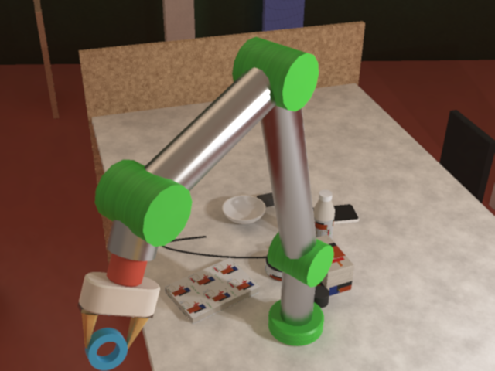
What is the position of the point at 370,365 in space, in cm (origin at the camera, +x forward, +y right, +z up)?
(127.6, 23.9, -35.0)

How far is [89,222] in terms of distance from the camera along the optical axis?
308.9cm

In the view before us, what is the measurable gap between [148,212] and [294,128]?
0.299 meters

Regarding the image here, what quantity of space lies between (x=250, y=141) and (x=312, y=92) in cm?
102.6

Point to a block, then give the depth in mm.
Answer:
[267,199], 1700 mm

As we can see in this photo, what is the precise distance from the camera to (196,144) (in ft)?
2.857

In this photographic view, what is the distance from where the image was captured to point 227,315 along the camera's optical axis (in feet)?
4.544

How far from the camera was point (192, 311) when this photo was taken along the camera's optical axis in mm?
1368

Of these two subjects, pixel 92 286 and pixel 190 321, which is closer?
pixel 92 286

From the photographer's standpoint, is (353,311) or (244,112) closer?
(244,112)

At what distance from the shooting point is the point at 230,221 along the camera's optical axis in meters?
1.660

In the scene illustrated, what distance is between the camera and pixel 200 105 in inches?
86.38

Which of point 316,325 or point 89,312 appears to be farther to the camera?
point 316,325

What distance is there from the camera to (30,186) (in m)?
3.337

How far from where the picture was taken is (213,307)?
4.527 feet

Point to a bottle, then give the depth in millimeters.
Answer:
(324, 214), 1504 millimeters

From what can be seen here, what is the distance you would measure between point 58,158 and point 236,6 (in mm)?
1676

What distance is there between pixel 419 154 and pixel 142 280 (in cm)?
124.4

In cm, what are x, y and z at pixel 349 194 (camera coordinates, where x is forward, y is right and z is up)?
(176.6, 27.3, -2.4)
